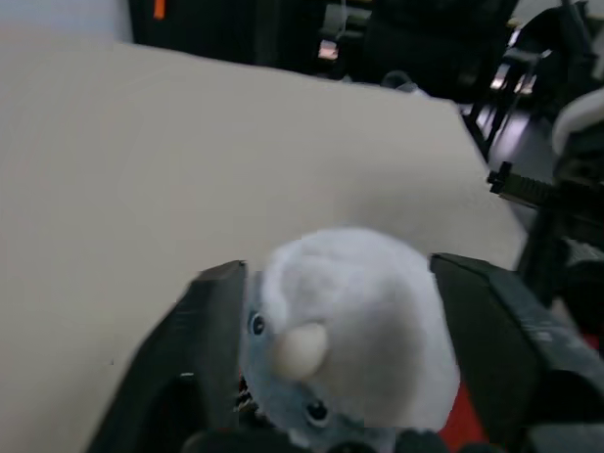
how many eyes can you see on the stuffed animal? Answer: two
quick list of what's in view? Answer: plush toy, pale tabletop, black gripper fingers, dark blurry gear in the background
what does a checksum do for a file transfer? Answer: It lets you check whether the data got corrupted or changed along the way.
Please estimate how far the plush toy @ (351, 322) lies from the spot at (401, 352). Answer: 1.5 cm
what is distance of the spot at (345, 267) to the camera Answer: 11.7 cm
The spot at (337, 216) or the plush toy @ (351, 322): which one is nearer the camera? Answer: the plush toy @ (351, 322)
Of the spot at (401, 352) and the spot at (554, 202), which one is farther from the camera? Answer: the spot at (554, 202)
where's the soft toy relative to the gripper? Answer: The soft toy is between the two black gripper fingers.
